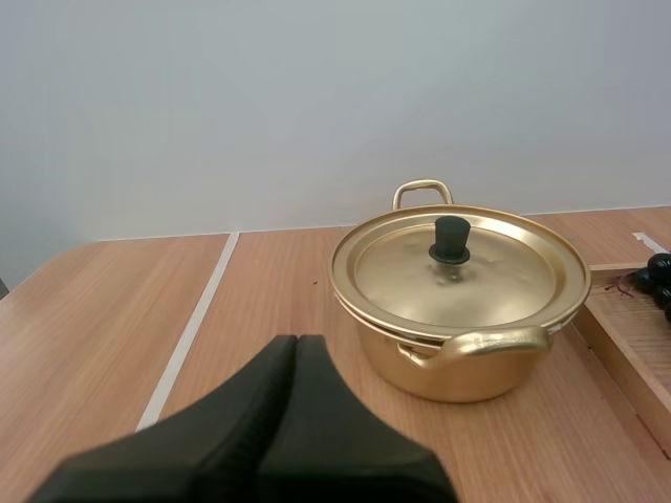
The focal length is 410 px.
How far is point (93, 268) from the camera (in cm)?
45.5
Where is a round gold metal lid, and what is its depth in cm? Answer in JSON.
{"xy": [522, 277], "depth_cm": 26.1}
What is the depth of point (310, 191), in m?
0.48
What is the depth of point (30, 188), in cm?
47.7
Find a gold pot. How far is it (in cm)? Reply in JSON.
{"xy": [457, 292], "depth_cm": 25.0}
